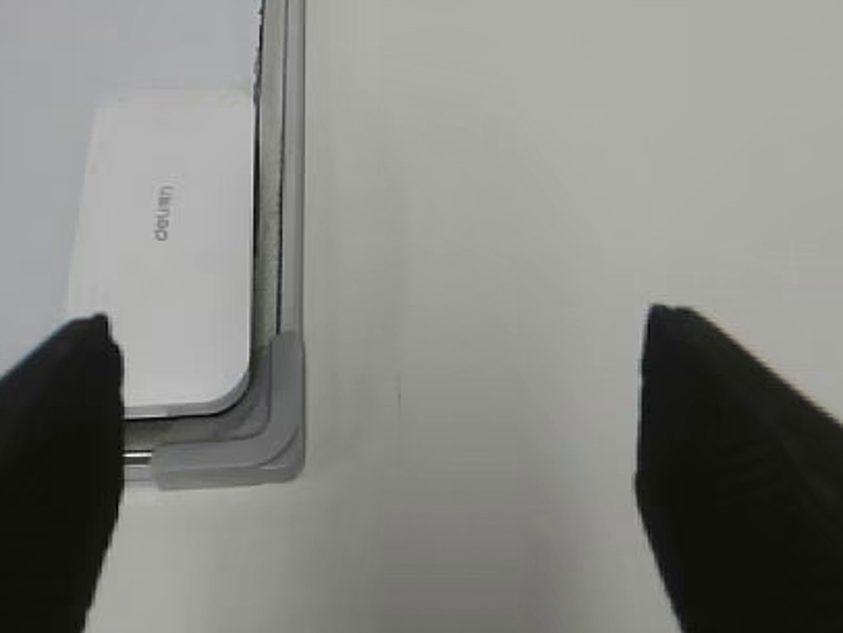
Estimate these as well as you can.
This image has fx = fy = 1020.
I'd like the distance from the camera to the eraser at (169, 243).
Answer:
35.9 cm
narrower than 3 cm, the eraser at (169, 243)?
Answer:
No
